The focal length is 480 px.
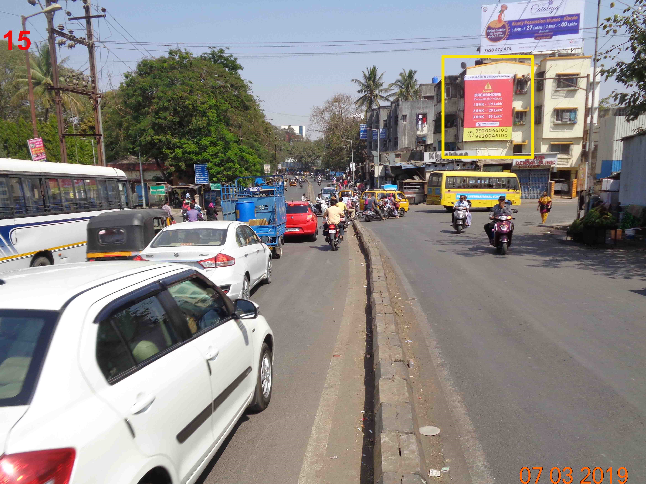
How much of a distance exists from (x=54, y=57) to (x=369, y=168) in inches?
2002

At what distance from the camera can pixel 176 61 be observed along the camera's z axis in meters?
38.5

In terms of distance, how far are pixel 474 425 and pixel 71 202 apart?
1291cm

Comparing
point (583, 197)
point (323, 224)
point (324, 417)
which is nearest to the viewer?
point (324, 417)

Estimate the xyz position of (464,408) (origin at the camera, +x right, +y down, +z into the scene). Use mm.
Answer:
(1291, 1526, 4391)

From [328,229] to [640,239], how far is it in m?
9.86

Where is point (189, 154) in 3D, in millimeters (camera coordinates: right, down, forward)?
(-10578, -6932, 37904)

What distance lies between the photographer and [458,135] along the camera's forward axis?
4687 cm

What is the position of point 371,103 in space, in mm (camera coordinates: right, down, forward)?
(6612, -18796, 64875)

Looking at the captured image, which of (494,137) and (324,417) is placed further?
(494,137)

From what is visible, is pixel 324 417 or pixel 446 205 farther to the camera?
pixel 446 205

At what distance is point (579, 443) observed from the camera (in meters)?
3.68

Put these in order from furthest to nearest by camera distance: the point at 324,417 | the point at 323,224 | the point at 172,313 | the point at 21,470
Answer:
the point at 323,224 → the point at 324,417 → the point at 172,313 → the point at 21,470

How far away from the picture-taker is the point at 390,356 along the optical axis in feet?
17.0

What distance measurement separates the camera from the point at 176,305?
3.20 meters

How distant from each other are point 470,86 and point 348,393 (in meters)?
40.2

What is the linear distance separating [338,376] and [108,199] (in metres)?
13.3

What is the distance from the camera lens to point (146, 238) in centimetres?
1234

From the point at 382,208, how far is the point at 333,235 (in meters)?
13.7

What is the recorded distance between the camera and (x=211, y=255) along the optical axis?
25.8 feet

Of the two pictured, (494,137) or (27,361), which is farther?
(494,137)

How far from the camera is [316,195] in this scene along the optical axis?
51.1 metres

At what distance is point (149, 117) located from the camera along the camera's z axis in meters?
37.6
